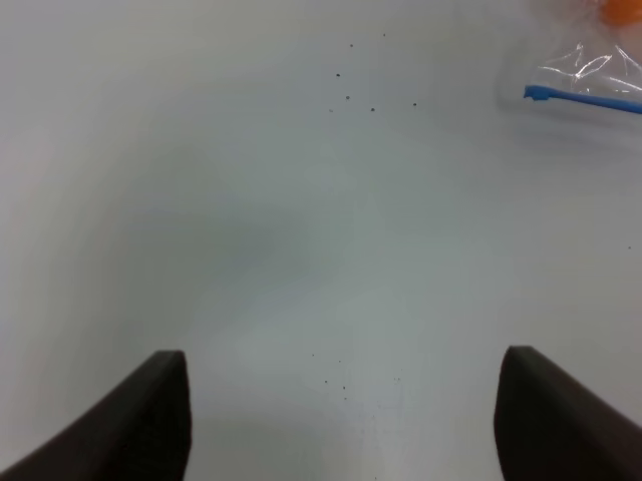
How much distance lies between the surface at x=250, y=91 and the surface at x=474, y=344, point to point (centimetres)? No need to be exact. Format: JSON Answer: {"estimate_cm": 27}
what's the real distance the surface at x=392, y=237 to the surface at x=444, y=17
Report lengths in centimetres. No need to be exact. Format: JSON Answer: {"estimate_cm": 23}
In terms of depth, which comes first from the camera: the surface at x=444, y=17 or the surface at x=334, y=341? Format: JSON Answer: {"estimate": "surface at x=334, y=341"}
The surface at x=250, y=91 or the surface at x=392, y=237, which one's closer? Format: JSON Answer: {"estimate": "surface at x=392, y=237"}
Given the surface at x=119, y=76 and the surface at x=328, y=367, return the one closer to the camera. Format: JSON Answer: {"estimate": "surface at x=328, y=367"}
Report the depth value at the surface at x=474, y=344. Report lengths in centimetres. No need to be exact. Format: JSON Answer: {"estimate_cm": 38}
